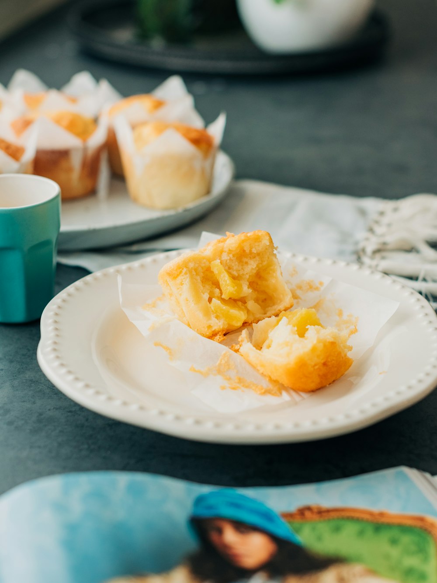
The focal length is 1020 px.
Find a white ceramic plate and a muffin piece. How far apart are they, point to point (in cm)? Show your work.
White ceramic plate: pixel (133, 215), depth ≈ 73.0 cm
Muffin piece: pixel (227, 284), depth ≈ 54.3 cm
Offset in the image plane ≈ 8.3 cm
Depth offset = 73.0 − 54.3 = 18.7 cm
Straight-line distance = √(offset in the image plane² + depth offset²) = √(8.3² + 18.7²) = 20.5 cm
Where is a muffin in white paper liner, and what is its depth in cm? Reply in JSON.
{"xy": [232, 368], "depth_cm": 50.8}
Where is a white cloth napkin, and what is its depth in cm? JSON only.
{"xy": [263, 213], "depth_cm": 74.2}
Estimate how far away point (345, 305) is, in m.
0.551
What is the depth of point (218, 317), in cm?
53.6
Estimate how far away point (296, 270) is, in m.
0.571
